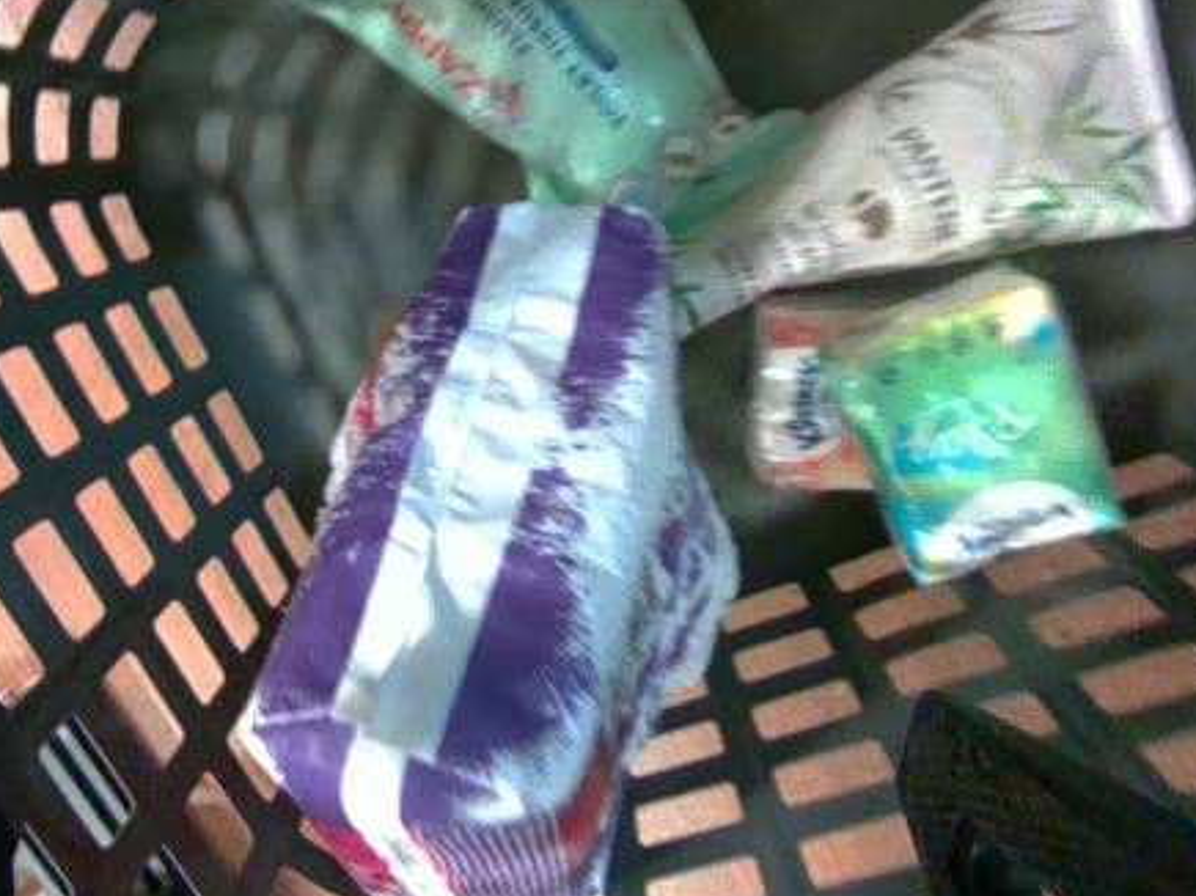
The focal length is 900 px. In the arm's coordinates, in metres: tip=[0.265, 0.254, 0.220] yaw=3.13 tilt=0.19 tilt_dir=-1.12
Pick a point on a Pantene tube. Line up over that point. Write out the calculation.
Pantene tube: pixel (1002, 147)
Where the gripper would land: (488, 580)
Error right in the image ≈ 0.115 m
Error up in the image ≈ 0.067 m
Image right, in the arm's axes = (cos(yaw), sin(yaw)) = (cos(3.13), sin(3.13)) = (-1.000, 0.012)
Image up, in the arm's axes = (-sin(yaw), cos(yaw)) = (-0.012, -1.000)
Move = error right × image right + error up × image up = 0.115 × (-1.000, 0.012) + 0.067 × (-0.012, -1.000) = (-0.116, -0.066) m
Target = tip + move = (0.265, 0.254) + (-0.116, -0.066) = (0.149, 0.188) m
Length of the move = √((-0.116)² + (-0.066)²) = 0.133 m
Lined up to begin with (within 0.02 m)? 0.133 ≥ 0.02, so no
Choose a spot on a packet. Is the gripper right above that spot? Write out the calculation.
Packet: pixel (952, 369)
Where the gripper would land: (488, 580)
Error right in the image ≈ 0.107 m
Error up in the image ≈ 0.015 m
Image right, in the arm's axes = (cos(yaw), sin(yaw)) = (cos(3.13), sin(3.13)) = (-1.000, 0.012)
Image up, in the arm's axes = (-sin(yaw), cos(yaw)) = (-0.012, -1.000)
Move = error right × image right + error up × image up = 0.107 × (-1.000, 0.012) + 0.015 × (-0.012, -1.000) = (-0.107, -0.014) m
Target = tip + move = (0.265, 0.254) + (-0.107, -0.014) = (0.158, 0.240) m
Length of the move = √((-0.107)² + (-0.014)²) = 0.108 m
Lined up (within 0.02 m)? 0.108 ≥ 0.02, so no
